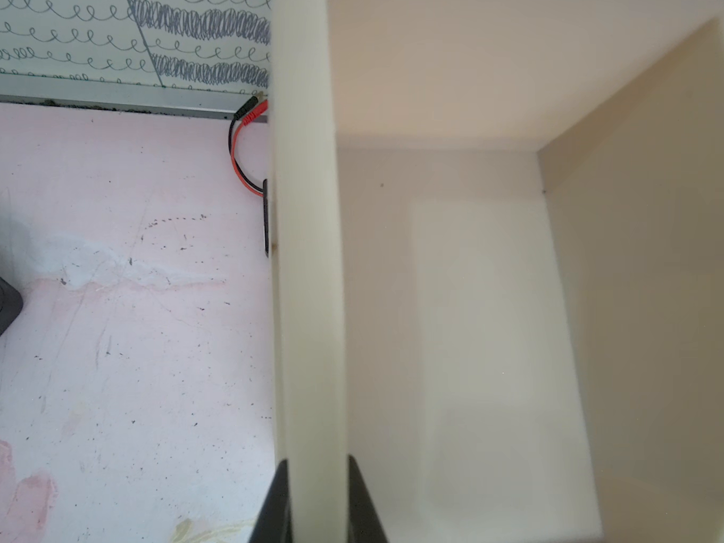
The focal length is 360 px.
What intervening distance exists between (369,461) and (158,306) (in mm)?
236

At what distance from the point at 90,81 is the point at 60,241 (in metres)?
0.159

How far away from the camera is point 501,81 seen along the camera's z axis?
0.134 metres

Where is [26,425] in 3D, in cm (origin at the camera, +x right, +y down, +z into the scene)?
(-27.0, 11.7, 25.5)

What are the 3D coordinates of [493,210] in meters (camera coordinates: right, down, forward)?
(0.062, -0.027, 0.183)

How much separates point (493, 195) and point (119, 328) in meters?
0.302

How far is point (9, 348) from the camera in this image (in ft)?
0.855

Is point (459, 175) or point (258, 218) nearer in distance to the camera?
point (459, 175)

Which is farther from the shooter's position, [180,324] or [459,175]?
[180,324]

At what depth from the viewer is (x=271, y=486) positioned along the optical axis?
0.260ft

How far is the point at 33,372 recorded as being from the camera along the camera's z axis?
26.3 cm

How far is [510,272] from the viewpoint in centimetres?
18.1

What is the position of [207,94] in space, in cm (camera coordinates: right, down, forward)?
(-16.1, -17.1, 35.6)

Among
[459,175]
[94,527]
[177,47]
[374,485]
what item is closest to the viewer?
[374,485]

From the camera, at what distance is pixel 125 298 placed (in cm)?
29.1

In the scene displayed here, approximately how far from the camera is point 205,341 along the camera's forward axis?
30.2 cm

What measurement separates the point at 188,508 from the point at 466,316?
270 mm

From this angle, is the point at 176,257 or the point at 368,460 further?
the point at 176,257

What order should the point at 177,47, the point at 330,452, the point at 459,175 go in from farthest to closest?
1. the point at 177,47
2. the point at 459,175
3. the point at 330,452

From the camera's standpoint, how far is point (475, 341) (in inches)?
6.81

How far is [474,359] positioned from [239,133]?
29.6 cm

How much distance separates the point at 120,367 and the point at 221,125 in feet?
0.756

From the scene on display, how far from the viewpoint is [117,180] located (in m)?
0.307
